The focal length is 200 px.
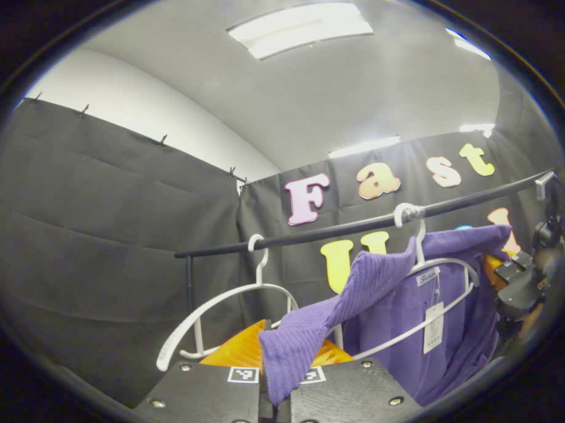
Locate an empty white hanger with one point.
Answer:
[222,313]

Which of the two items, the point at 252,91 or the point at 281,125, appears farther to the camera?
the point at 281,125

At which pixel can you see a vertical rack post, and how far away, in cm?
[189, 283], 40.6 cm

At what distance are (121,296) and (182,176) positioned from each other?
33.66 inches

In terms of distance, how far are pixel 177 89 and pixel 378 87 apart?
219.1 centimetres

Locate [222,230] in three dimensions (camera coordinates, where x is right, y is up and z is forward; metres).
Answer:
(-0.372, -0.137, 1.184)

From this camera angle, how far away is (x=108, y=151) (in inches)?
27.00

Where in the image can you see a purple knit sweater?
(450, 313)

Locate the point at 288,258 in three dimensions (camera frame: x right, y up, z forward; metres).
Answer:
(0.034, -0.277, 1.009)

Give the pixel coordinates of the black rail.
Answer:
[344, 227]

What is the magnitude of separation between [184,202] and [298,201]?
0.675 meters

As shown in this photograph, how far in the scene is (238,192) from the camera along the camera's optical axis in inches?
57.38

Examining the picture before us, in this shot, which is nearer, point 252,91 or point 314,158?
point 252,91

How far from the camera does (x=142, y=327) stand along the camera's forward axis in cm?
55.6

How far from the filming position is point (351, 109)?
6.372 ft

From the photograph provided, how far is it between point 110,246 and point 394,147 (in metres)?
1.616

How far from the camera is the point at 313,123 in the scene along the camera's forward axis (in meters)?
2.219

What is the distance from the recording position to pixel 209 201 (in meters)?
1.186

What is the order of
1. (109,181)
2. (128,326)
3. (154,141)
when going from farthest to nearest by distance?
(154,141) > (109,181) > (128,326)

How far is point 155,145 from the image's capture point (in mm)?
974

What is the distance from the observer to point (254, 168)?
87.80 inches
